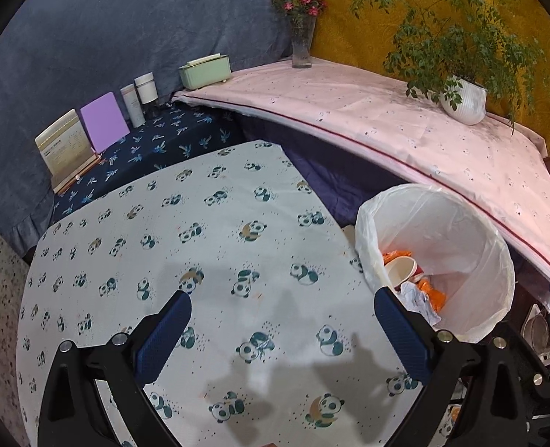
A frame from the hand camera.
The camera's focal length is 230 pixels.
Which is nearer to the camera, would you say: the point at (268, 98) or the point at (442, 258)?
The point at (442, 258).
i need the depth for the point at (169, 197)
0.362 metres from the camera.
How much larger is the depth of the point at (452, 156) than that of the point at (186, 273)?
Around 0.068 metres, I think.
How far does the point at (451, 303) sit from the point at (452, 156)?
I get 0.280 metres.
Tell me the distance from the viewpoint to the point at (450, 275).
0.327 metres or so.
